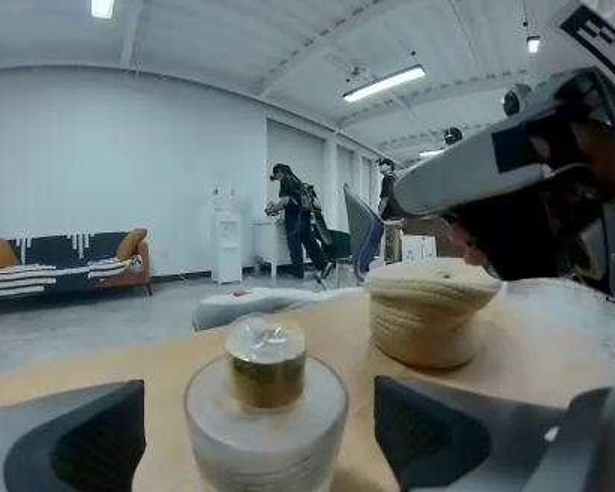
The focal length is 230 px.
Prompt: How far does the spot at (278, 126) lie from the point of view of this shot?
Response: About 3.91 m.

Prompt: What's the z-distance of the spot at (78, 333) from the camera?
Response: 0.91 m from the camera.

Prompt: How much distance separates the camera from the spot at (99, 153)?
Response: Looks like 1.89 m.

Prompt: Camera-to-spot at (260, 119) range?
Response: Maybe 3.50 m.

Prompt: What's the range from the camera to the spot at (405, 95)?
Response: Its depth is about 3.57 m.

